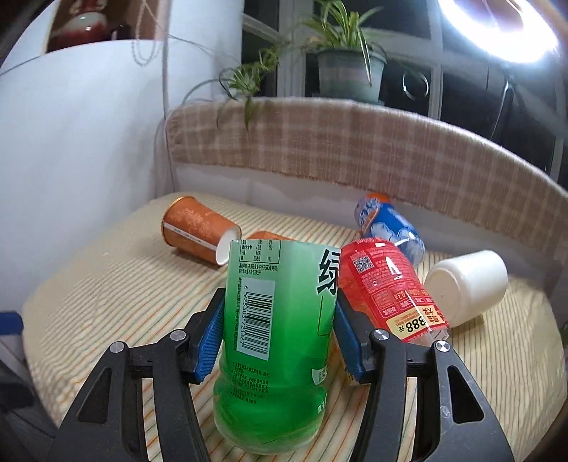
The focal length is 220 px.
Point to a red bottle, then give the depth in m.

(386, 288), 0.125 meters

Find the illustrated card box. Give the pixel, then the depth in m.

Not found.

